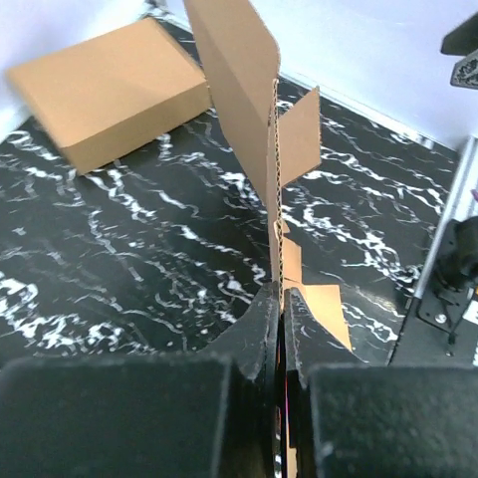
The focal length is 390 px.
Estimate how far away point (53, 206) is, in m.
0.587
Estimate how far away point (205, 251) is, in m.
0.595
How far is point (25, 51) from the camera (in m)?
0.620
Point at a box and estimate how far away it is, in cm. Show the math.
Pixel: (107, 94)
Opposite edges: (41, 124), (186, 52)
Size in pixels = sqrt((186 - 41)^2 + (124 - 52)^2) = 162 px
Real size: about 26.2 cm
Depth = focal length * real size / size in pixels = 390 * 26.2 / 162 = 63.1 cm
